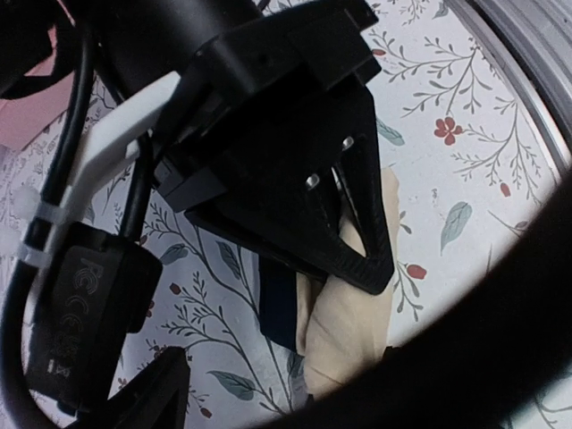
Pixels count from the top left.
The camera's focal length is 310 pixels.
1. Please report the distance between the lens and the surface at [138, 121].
About 7 cm
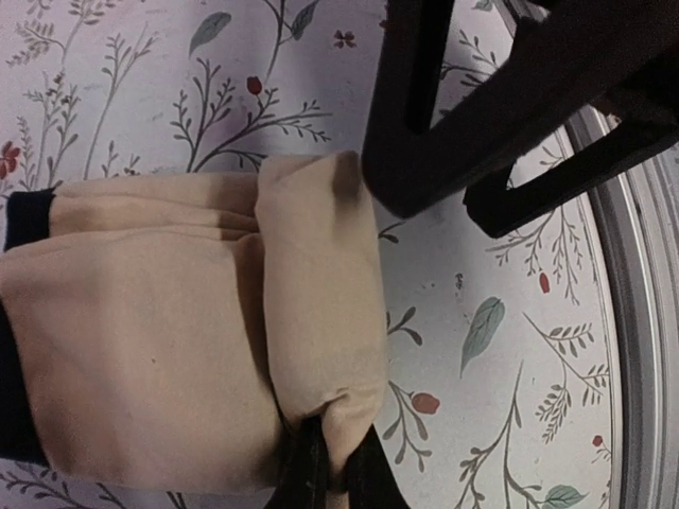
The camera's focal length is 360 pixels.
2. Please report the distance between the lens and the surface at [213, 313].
About 8 cm
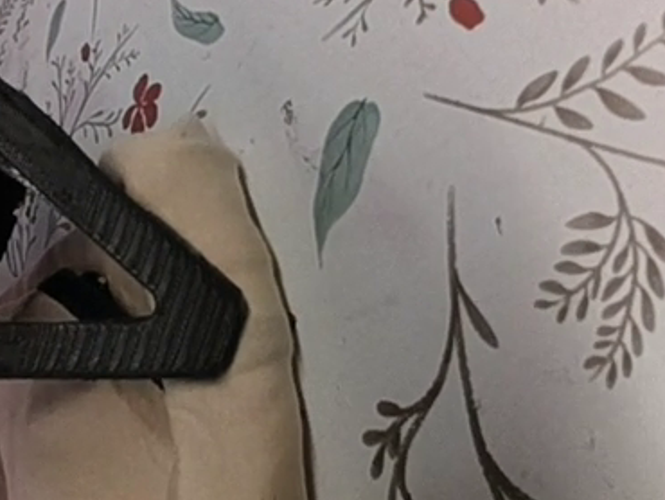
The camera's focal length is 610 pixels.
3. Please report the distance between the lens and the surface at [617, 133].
About 9 cm
